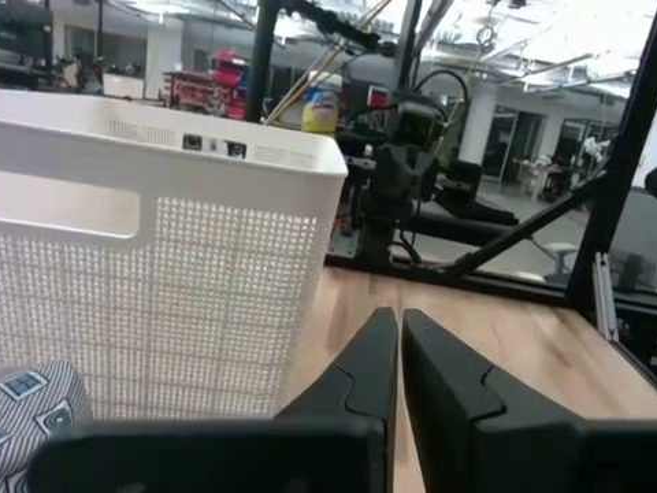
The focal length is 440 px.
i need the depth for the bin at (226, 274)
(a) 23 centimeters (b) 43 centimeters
a
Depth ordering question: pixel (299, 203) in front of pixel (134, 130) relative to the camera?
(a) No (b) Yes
b
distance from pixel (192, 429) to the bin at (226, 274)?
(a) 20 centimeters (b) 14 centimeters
a
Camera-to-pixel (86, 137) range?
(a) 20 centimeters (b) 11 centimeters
a
